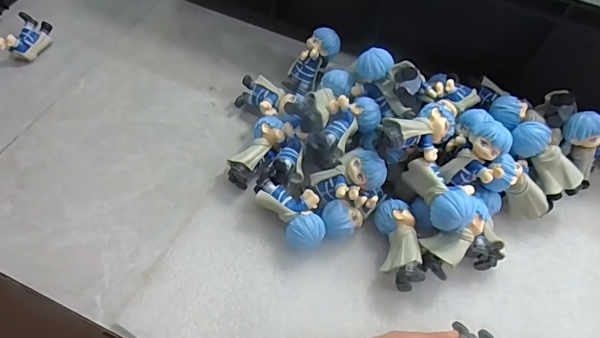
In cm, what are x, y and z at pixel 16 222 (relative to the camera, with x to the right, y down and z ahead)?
(-20.9, 3.9, 31.9)

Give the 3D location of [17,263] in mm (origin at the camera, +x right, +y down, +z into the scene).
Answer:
(-200, 67, 305)

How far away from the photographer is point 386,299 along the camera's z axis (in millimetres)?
300

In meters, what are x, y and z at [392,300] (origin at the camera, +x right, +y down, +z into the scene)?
(0.064, 0.091, 0.300)

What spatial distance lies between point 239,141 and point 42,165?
0.509ft

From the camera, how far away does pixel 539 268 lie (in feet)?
1.053

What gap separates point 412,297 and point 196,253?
155 millimetres

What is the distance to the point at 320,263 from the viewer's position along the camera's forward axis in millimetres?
311

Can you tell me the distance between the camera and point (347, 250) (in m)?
0.317

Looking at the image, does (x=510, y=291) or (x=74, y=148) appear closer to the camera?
(x=510, y=291)

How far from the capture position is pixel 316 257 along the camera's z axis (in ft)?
1.028

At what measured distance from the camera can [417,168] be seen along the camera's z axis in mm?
305

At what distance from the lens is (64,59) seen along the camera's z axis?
0.417 m

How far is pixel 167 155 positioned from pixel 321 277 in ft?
0.528

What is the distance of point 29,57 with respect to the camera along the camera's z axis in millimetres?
401

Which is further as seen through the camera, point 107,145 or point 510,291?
point 107,145

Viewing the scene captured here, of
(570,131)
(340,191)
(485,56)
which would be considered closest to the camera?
(340,191)

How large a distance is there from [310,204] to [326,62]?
0.141 metres

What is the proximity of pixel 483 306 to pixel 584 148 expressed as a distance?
147 mm

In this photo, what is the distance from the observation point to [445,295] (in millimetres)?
303

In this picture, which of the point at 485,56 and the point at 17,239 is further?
the point at 485,56

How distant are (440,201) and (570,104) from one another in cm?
14.8

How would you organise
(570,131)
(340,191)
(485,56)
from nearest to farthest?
(340,191)
(570,131)
(485,56)
